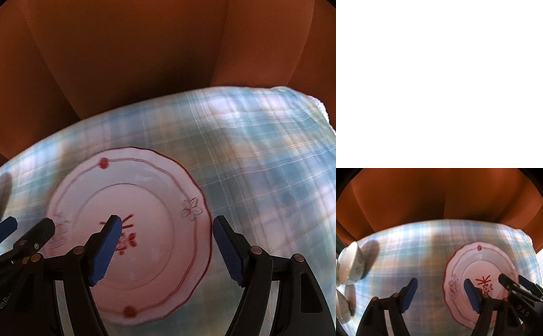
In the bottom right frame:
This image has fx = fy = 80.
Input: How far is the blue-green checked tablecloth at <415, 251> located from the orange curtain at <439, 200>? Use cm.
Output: 14.3 cm
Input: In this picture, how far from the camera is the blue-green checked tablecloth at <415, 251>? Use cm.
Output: 18.1 cm
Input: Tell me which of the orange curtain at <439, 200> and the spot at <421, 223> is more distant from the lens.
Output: the spot at <421, 223>
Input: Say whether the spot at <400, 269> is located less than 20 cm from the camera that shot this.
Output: yes
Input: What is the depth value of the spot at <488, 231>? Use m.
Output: 0.207 m
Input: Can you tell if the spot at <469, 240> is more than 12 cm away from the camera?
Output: yes
